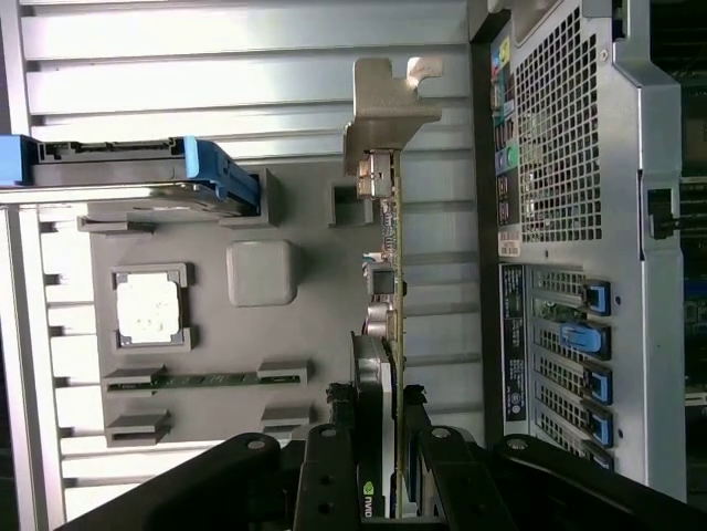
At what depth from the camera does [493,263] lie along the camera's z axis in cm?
32.4

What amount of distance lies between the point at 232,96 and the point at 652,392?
1.050 feet

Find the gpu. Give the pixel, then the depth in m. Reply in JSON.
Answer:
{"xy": [387, 278], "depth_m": 0.147}

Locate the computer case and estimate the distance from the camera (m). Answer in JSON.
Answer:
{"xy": [574, 133], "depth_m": 0.218}

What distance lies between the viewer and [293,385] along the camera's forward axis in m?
0.31

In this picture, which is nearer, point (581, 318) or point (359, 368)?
point (359, 368)

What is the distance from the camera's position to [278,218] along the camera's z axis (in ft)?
1.08

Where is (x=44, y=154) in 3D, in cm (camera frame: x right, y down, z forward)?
(-12.4, -4.7, 17.3)

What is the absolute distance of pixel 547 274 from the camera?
29.4 centimetres

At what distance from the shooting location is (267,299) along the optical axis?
0.19m

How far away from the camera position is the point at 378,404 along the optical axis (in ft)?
0.45

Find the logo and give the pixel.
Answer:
[367,501]

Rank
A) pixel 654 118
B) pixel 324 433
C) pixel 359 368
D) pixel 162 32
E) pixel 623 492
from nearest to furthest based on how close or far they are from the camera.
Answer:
pixel 623 492
pixel 324 433
pixel 359 368
pixel 654 118
pixel 162 32

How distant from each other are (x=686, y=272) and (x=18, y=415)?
528 mm

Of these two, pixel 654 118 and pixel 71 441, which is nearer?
pixel 654 118

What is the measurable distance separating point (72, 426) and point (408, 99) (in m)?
0.37

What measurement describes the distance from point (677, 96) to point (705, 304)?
0.766 feet

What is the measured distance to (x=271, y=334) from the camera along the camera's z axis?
333mm

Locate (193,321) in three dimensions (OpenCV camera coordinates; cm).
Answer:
(-12.0, 3.8, 32.7)

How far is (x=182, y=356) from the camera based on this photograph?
328 mm
